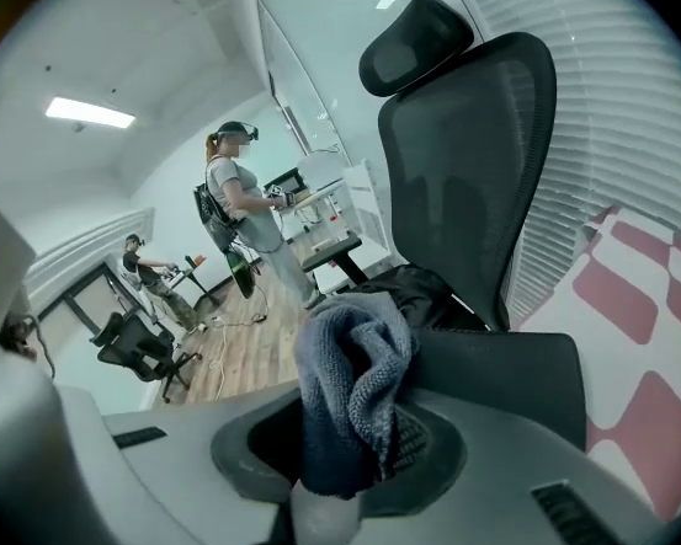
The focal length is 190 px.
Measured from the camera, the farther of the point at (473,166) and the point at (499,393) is the point at (473,166).
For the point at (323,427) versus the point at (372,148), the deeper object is the point at (372,148).
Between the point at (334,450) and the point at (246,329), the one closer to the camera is the point at (334,450).
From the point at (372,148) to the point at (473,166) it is 72.4 cm.
